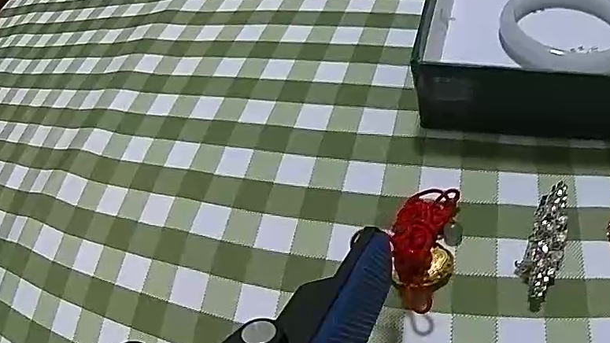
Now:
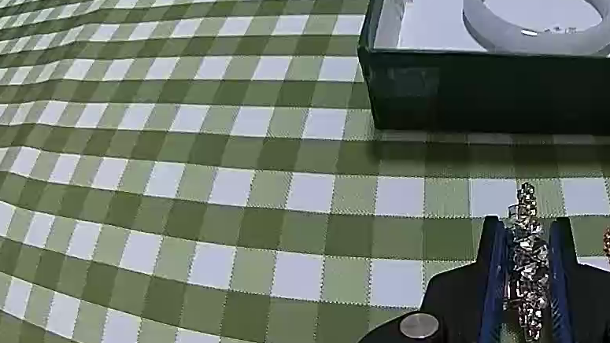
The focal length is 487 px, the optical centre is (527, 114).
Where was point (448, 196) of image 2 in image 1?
[480, 185]
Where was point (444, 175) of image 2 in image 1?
[477, 168]
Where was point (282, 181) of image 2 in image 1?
[340, 167]
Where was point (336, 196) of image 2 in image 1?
[385, 181]
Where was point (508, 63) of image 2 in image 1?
[536, 78]
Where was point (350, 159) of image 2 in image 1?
[399, 151]
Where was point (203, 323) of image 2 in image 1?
[266, 280]
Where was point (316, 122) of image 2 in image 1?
[370, 119]
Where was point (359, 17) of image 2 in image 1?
[408, 32]
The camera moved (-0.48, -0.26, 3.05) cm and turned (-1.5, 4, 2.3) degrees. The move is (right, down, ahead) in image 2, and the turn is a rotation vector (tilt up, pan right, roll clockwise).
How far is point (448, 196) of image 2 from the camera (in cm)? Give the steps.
Same point in image 1: (480, 185)
Lens distortion: small
Without the rotation = (480, 185) rotated by (1.5, -4, -2.3) degrees = (448, 175)
Disparity in y = 175 − 196 = -21 px
Pixels from centre = 175 − 114 = 61 px
Depth = (focal length × move down − pixels from centre × move ahead) ÷ disparity = (487 × (-0.26) − 61 × 3.05) ÷ (-21) = (-126.62 − 186.05) ÷ (-21) = -312.67 ÷ (-21) = 14.9 cm
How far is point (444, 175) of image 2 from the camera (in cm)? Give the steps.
Same point in image 1: (477, 168)
Lens distortion: small
Without the rotation = (477, 168) rotated by (1.5, -4, -2.3) degrees = (445, 158)
Disparity in y = 158 − 175 = -17 px
Pixels from centre = 158 − 114 = 44 px
Depth = (focal length × move down − pixels from centre × move ahead) ÷ disparity = (487 × (-0.26) − 44 × 3.05) ÷ (-17) = (-126.62 − 134.2) ÷ (-17) = -260.82 ÷ (-17) = 15.3 cm
